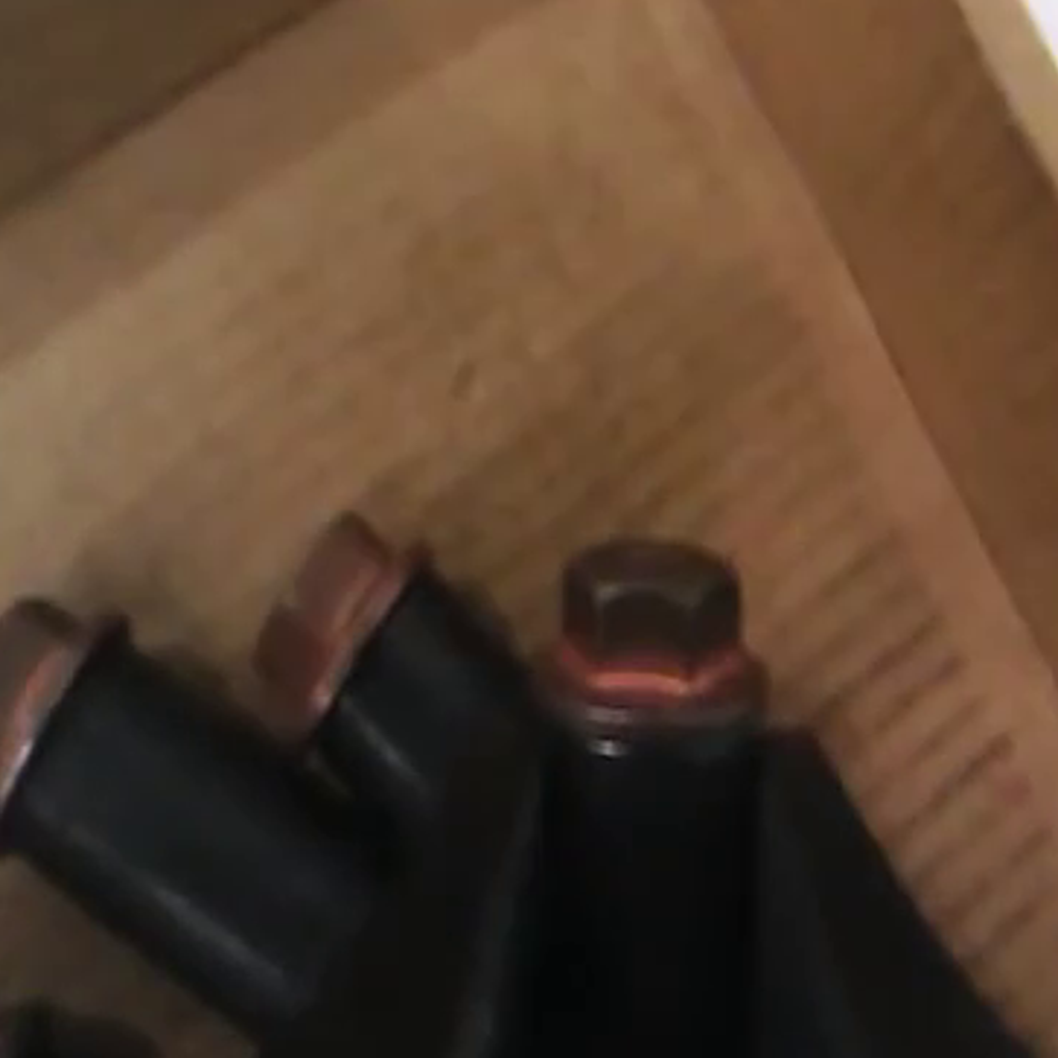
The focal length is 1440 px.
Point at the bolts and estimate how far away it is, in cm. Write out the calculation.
Position in the image: (651, 616)
Edge pixels: (558, 631), (741, 631)
Apparent span = 741 - 558 = 183 px
True span: about 1.4 cm
Distance = focal length * true span / apparent span = 1440 * 1.4 / 183 = 11.0 cm
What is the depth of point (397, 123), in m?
0.20
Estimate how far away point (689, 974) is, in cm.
10.3
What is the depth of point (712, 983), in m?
0.10
